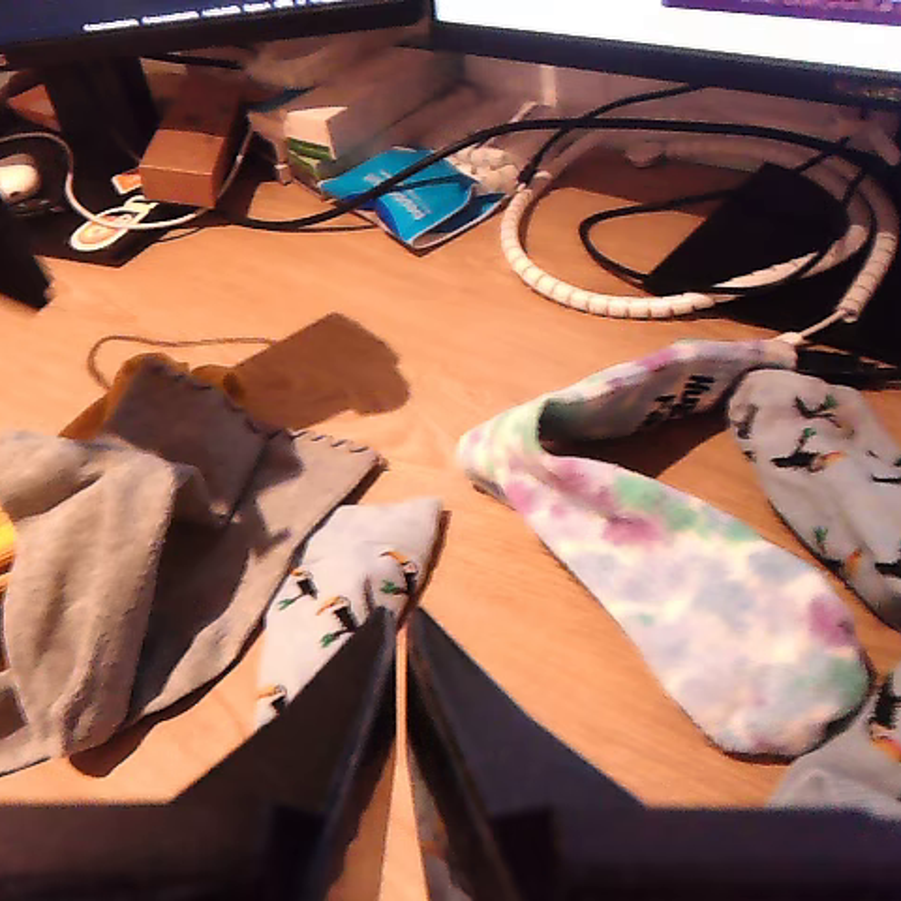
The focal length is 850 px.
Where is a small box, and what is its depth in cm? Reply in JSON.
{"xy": [192, 141], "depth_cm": 64.1}
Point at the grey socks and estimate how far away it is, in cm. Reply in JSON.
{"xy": [130, 545], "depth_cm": 34.2}
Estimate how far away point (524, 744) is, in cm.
8.9
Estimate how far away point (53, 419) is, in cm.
51.5
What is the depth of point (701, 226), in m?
0.52
